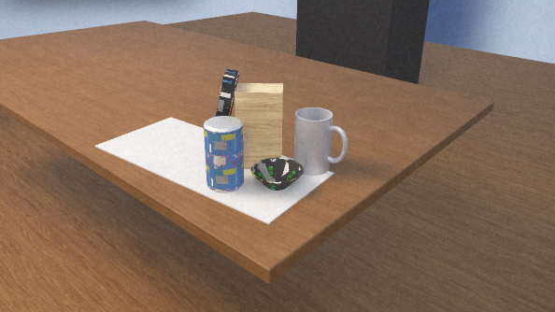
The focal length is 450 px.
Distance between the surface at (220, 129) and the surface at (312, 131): 17 centimetres
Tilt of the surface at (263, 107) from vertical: 0°
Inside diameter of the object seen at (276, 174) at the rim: 9 centimetres
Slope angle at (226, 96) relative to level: 90°
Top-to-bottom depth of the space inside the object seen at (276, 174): 3 centimetres
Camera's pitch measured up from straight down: 63°
